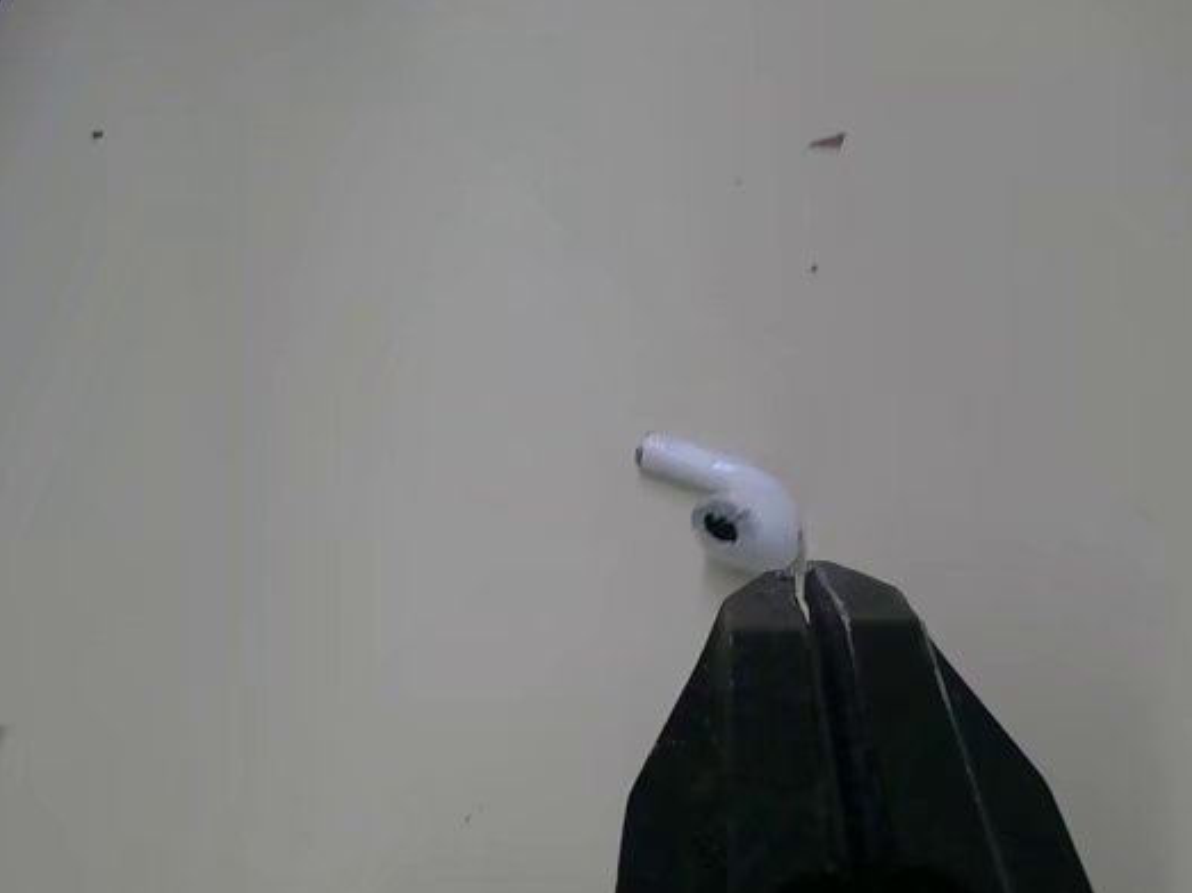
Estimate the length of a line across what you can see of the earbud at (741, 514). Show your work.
Physical size ≈ 2.7 cm
Opposite edges: (679, 438), (785, 569)
Size in pixels = √((785 - 679)² + (569 - 438)²) = 169 px
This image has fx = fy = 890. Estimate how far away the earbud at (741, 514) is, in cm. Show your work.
Depth = focal length × physical size / size in pixels = 890 × 2.7 / 169 = 14.2 cm
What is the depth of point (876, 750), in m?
0.063
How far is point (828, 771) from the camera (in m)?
0.064
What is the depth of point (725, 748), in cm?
6.5
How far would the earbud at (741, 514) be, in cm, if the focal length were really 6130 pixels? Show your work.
Depth = focal length × physical size / size in pixels = 6130 × 2.7 / 169 = 97.9 cm
